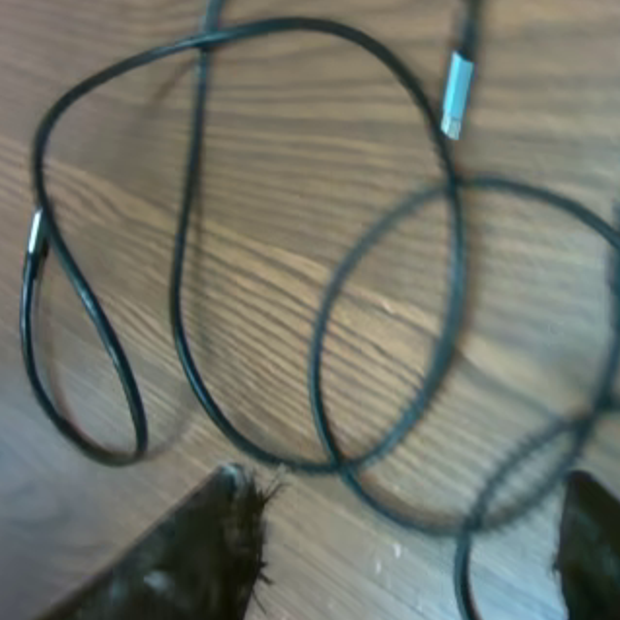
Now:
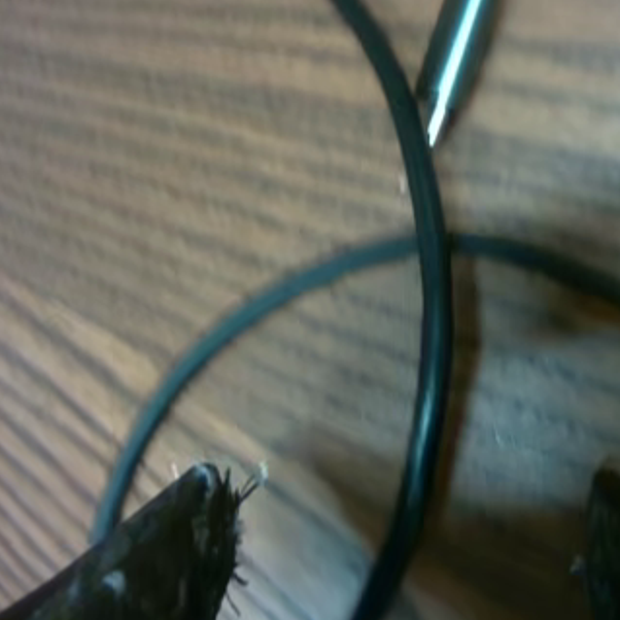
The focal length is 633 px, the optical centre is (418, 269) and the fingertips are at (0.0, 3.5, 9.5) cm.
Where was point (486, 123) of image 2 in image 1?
[477, 123]
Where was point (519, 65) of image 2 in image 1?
[490, 92]
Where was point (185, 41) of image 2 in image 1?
[322, 101]
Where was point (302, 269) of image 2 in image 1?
[395, 209]
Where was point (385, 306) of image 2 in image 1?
[436, 220]
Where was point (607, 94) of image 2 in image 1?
[532, 101]
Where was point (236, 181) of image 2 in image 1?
[357, 170]
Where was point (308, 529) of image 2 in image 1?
[414, 333]
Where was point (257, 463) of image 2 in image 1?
[385, 306]
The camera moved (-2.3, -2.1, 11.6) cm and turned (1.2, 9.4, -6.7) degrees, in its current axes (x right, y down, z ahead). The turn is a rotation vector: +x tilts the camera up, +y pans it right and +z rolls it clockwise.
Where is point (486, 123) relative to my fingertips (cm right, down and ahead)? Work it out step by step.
Same point in image 1: (477, 123)
Lens distortion: small
Without the rotation = (477, 123) rotated by (-1.2, -9.4, 6.7) degrees = (389, 139)
Parallax in x = 389 - 486 = -97 px
Pixels from centre = 389 - 418 = -29 px
Depth = (focal length × move right - pixels from centre × move ahead) / parallax = (633 × (-2.3) - (-29) × 11.6) / (-97) = (-1455.9 - (-336.4)) / (-97) = -1119.5 / (-97) = 11.5 cm
Right of the camera = (x - centre x) × depth / focal length = (486 - 418) × 11.5 / 633 = 1.2 cm
Down from the camera = (y - centre y) × depth / focal length = (123 - 269) × 11.5 / 633 = -2.7 cm
From the fingertips = (right, down, depth) - fingertips = (1.2, -2.7, 11.5) - (0.0, 3.5, 9.5) = (1.2, -6.2, 2.0) cm
Between the fingers? no
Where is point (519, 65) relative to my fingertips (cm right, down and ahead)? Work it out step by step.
Same point in image 1: (490, 92)
Lens distortion: small
Without the rotation = (490, 92) rotated by (-1.2, -9.4, 6.7) degrees = (405, 111)
Parallax in x = 405 - 519 = -114 px
Pixels from centre = 405 - 418 = -13 px
Depth = (focal length × move right - pixels from centre × move ahead) / parallax = (633 × (-2.3) - (-13) × 11.6) / (-114) = (-1455.9 - (-150.8)) / (-114) = -1305.1 / (-114) = 11.4 cm
Right of the camera = (x - centre x) × depth / focal length = (519 - 418) × 11.4 / 633 = 1.8 cm
Down from the camera = (y - centre y) × depth / focal length = (65 - 269) × 11.4 / 633 = -3.7 cm
From the fingertips = (right, down, depth) - fingertips = (1.8, -3.7, 11.4) - (0.0, 3.5, 9.5) = (1.8, -7.2, 1.9) cm
Between the fingers? no
